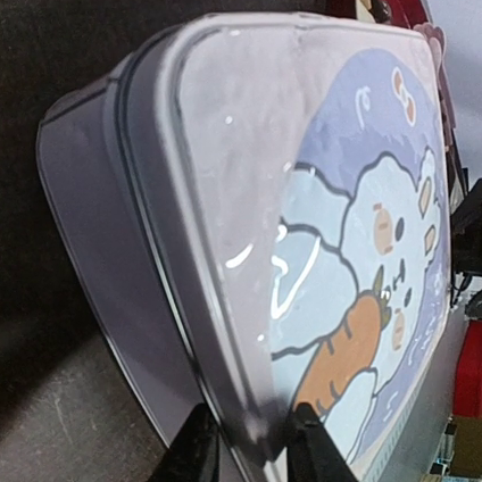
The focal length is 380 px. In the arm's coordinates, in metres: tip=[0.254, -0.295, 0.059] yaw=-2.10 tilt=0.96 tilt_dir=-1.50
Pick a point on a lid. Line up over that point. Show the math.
Lid: pixel (296, 181)
Going straight down, the gripper lands at: (252, 419)
Error right in the picture: about -0.004 m
Error up in the picture: about 0.062 m
Picture right, in the arm's axes = (cos(yaw), sin(yaw)) = (cos(-2.10), sin(-2.10)) = (-0.505, -0.863)
Picture up, in the arm's axes = (-sin(yaw), cos(yaw)) = (0.863, -0.505)
Move = error right * picture right + error up * picture up = -0.004 * (-0.505, -0.863) + 0.062 * (0.863, -0.505) = (0.056, -0.028) m
New position = tip + move = (0.254, -0.295) + (0.056, -0.028) = (0.310, -0.323) m
Distance to move = sqrt(0.056^2 + (-0.028)^2) = 0.063 m
Lined up already (within 0.02 m)? 0.063 >= 0.02, so no
